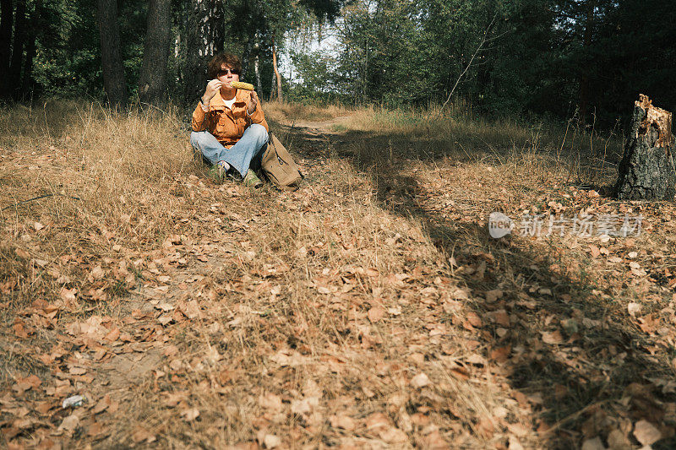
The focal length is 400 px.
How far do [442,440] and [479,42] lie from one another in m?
14.5

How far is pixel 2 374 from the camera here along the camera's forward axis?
233 centimetres

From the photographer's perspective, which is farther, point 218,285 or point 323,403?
point 218,285

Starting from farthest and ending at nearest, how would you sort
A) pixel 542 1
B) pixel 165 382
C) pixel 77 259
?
pixel 542 1 → pixel 77 259 → pixel 165 382

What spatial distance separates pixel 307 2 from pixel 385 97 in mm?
5496

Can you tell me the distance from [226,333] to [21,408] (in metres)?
1.12

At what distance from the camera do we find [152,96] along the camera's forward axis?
7.36 m

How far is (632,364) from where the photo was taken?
2.22m

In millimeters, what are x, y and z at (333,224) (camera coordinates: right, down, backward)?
(-46, -8, -3906)

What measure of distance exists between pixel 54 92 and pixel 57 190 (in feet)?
45.8

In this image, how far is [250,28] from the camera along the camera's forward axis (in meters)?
18.4

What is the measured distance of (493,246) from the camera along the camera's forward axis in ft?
11.5

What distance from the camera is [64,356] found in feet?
8.43

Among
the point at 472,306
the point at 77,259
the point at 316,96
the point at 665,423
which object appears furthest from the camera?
the point at 316,96

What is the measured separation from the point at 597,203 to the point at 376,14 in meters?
18.0

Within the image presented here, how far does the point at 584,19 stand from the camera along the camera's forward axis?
34.8 ft

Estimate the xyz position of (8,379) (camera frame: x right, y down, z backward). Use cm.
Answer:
(-193, 91, -232)

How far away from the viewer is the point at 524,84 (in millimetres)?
13320

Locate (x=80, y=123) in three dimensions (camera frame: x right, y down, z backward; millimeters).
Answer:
(-4259, -1678, -6547)

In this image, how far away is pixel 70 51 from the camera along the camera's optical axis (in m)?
13.3

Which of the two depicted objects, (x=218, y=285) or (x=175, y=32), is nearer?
(x=218, y=285)

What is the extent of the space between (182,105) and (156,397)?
5932 mm
